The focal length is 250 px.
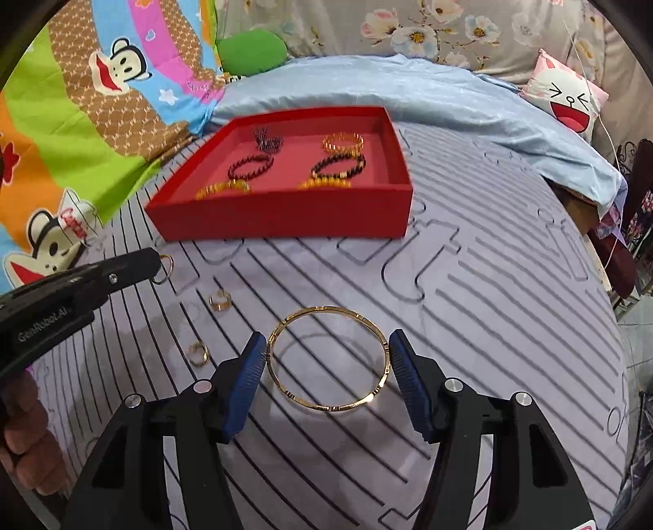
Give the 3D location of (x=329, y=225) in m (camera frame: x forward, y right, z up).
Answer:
(0.195, 0.002, 0.038)

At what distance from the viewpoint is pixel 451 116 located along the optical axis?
39.9 centimetres

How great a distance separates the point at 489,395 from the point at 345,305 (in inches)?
4.57

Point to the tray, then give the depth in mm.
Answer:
(289, 216), 190 mm

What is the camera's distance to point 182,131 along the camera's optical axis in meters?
0.421

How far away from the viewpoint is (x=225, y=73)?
2.386ft

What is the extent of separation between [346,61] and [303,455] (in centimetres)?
123.6

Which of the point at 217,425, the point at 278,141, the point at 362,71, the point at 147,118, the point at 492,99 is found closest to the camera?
the point at 217,425

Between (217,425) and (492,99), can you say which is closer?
(217,425)

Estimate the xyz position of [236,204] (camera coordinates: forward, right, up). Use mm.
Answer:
(183, -71, 54)

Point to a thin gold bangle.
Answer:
(327, 359)

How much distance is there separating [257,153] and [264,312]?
0.869 ft

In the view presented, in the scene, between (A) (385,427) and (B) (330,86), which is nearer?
(A) (385,427)

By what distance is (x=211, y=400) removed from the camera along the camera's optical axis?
6.9 centimetres

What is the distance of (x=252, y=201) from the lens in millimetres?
179

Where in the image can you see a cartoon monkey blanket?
[94,102]

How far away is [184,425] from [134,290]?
0.679ft

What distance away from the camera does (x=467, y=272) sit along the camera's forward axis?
177mm

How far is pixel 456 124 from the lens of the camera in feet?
1.335

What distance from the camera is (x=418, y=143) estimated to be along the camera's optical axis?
0.318 meters
